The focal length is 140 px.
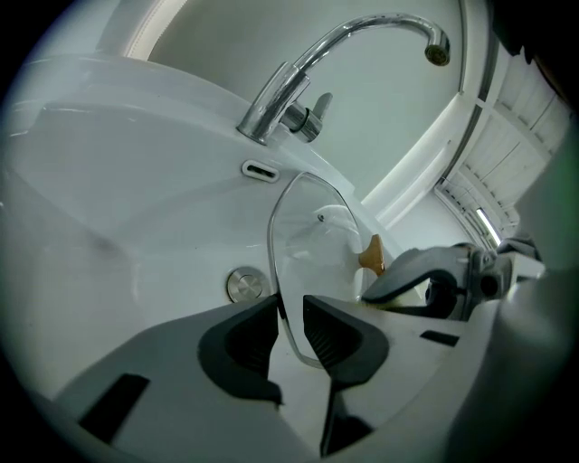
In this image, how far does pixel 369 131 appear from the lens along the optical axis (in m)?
0.51

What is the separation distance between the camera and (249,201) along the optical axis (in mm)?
174

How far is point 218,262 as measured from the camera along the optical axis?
170 mm

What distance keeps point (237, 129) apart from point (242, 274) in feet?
0.66

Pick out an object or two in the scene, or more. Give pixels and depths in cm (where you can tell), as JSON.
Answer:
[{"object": "chrome faucet", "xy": [273, 103]}, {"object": "sponge", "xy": [386, 306], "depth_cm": 10.5}]

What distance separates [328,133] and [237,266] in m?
0.53

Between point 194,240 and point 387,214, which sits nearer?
point 194,240

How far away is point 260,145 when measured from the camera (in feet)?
0.53

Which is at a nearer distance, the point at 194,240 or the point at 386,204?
the point at 194,240

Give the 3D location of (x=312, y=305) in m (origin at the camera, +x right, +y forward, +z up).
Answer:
(0.016, 0.085, -0.051)

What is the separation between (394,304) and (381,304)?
1.4 centimetres

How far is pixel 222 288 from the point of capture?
154 millimetres

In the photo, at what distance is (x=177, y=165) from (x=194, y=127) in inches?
1.50

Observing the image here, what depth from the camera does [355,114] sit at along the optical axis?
0.40 metres

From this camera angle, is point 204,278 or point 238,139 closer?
point 238,139

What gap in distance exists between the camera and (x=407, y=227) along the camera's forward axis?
1383 millimetres

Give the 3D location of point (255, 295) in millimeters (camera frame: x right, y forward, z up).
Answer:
(-47, 176, -90)

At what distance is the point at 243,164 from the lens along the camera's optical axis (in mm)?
139
